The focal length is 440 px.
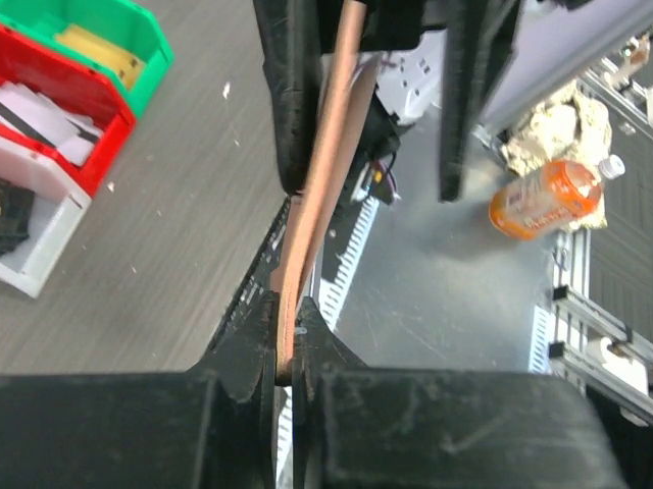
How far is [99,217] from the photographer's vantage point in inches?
19.00

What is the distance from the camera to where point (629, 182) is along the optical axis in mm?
2999

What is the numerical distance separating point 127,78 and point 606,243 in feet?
9.011

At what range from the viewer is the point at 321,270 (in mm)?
602

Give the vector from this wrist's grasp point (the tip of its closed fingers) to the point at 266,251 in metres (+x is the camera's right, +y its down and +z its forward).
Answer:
(-0.064, -0.010, 0.424)

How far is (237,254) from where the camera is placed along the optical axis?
550 millimetres

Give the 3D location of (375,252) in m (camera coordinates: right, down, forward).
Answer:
(0.071, 0.011, 0.660)

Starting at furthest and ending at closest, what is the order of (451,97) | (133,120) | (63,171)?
(133,120) → (63,171) → (451,97)

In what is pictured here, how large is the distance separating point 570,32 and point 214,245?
655 millimetres

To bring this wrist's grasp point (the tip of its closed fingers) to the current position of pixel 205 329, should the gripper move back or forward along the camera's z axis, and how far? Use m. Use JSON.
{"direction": "forward", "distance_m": 0.349}

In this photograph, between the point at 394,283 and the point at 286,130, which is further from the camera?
the point at 394,283

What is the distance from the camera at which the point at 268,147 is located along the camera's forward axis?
2.088 feet

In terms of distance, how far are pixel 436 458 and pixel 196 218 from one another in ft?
1.769

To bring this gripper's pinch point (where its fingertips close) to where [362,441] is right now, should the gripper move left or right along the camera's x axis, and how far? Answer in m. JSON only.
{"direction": "right", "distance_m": 0.017}

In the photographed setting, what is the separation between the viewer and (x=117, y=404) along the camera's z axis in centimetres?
3.2

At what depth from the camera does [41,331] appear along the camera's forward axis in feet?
1.363

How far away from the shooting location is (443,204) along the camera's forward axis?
771mm

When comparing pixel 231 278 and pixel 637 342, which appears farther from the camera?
pixel 637 342

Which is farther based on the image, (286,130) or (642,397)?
(642,397)

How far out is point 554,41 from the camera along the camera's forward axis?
74.9cm

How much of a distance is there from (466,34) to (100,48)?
0.587 meters

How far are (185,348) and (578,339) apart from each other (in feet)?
2.250

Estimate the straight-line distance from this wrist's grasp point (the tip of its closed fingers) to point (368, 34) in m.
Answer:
0.100

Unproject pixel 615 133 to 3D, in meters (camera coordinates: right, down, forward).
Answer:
(0.808, -0.310, 1.298)

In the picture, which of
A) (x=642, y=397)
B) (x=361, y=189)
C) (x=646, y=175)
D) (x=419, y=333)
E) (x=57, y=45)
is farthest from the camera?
(x=646, y=175)

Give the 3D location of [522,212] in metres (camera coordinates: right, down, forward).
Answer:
(0.322, -0.053, 0.754)

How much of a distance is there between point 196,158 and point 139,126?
0.081 m
